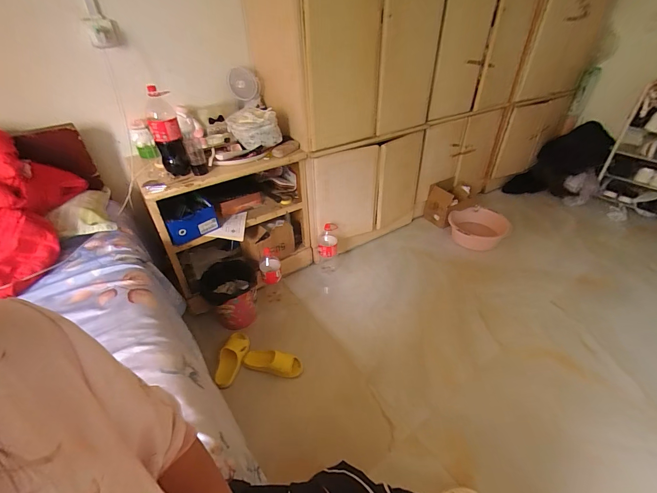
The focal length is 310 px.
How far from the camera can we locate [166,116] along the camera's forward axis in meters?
1.173

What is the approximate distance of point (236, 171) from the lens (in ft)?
4.242

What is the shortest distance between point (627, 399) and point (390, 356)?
900 millimetres

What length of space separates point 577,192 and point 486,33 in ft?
4.235

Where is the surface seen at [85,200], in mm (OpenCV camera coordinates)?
(-940, -180, 1202)

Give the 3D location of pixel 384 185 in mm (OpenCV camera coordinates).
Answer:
(310, -342, 1726)

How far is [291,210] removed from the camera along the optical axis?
1.595 m

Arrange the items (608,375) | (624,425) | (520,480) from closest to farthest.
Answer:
(520,480) < (624,425) < (608,375)

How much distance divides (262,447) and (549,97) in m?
2.499

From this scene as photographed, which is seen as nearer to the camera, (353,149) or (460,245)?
(353,149)

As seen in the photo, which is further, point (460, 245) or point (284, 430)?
point (460, 245)

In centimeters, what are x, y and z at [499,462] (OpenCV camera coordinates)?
(56.4, 71.3, 102.2)

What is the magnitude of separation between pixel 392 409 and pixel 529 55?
6.636 ft

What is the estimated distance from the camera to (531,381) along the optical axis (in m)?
1.256

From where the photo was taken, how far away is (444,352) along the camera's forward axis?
53.31 inches

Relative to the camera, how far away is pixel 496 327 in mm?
1475

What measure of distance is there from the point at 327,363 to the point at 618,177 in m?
2.199

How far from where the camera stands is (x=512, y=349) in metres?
1.384

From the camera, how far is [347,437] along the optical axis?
1152 millimetres

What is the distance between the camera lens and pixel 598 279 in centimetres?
177.1

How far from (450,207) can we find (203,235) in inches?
58.45

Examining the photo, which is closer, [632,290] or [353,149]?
[353,149]

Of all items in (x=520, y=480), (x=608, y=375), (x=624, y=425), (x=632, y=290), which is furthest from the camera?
(x=632, y=290)
